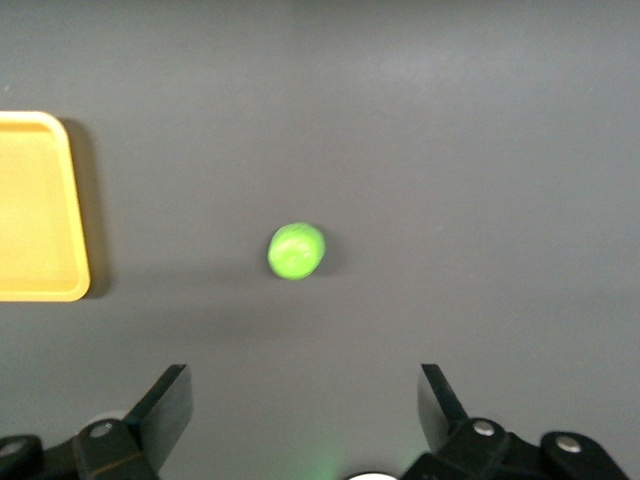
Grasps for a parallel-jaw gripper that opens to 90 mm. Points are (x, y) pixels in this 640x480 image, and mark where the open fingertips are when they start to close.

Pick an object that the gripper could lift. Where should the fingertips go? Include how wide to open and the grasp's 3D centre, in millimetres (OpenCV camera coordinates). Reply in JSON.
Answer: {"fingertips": [[264, 240], [326, 260]], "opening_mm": 89, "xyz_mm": [-37, 12, 530]}

